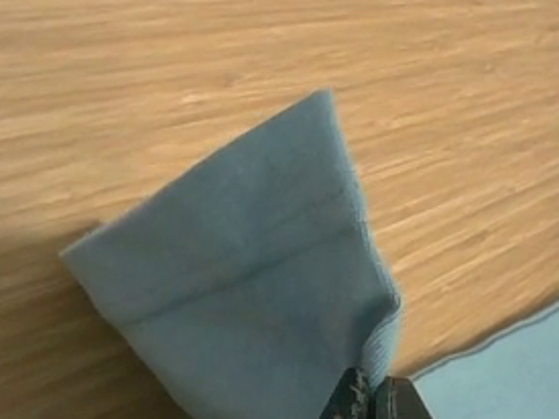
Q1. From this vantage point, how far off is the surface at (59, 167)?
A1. 11.3 in

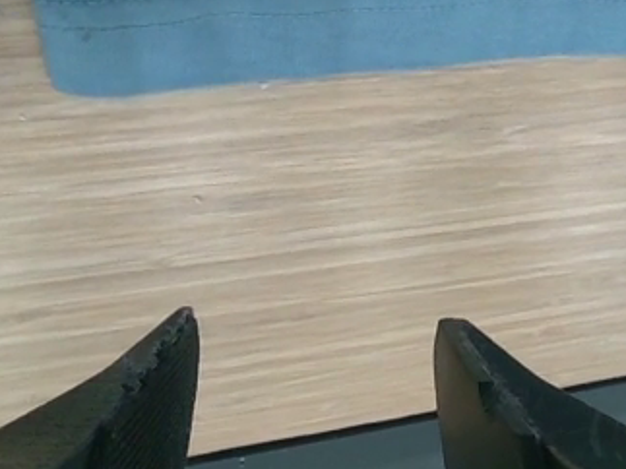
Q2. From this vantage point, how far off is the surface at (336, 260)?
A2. 10.0 in

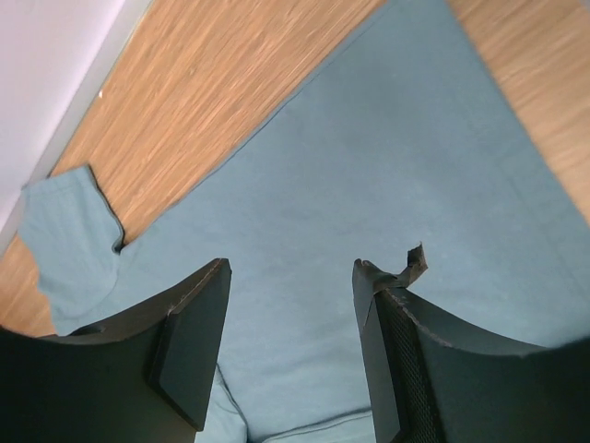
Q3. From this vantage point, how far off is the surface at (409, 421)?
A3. 3.1 in

